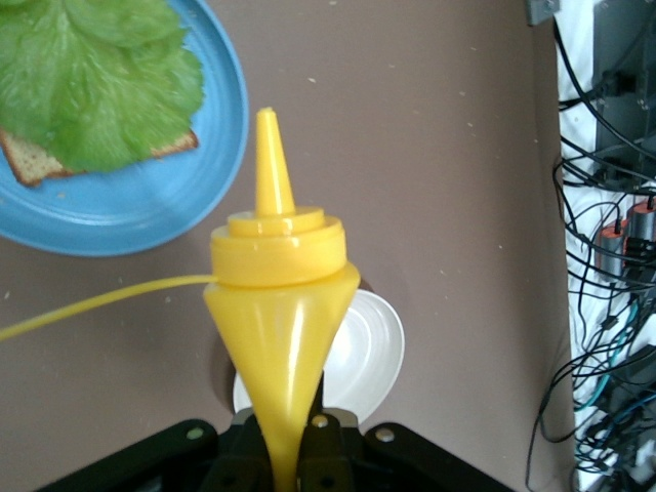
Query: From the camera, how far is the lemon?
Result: I don't see the lemon anywhere in the frame.
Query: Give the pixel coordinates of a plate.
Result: (133, 210)
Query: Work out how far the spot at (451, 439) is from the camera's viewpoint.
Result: Approximately 625 millimeters
